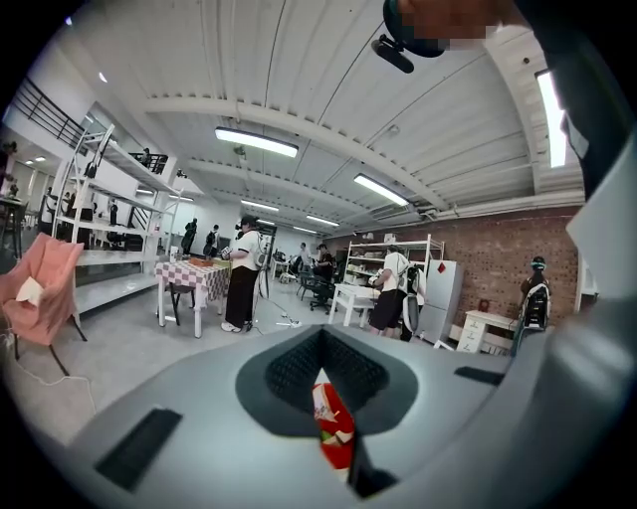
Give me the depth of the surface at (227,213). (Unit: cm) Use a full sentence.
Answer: The range from the camera to the surface at (227,213) is 433.2 cm.
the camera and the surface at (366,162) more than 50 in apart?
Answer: yes
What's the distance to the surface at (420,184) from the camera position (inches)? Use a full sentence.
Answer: In this image, the depth of the surface at (420,184) is roughly 87.3 in.
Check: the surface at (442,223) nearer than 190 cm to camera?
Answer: no
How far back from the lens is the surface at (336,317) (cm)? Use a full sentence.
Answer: The estimated depth of the surface at (336,317) from the camera is 282.1 cm.
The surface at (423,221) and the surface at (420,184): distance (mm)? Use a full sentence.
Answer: The distance from the surface at (423,221) to the surface at (420,184) is 1154 mm.
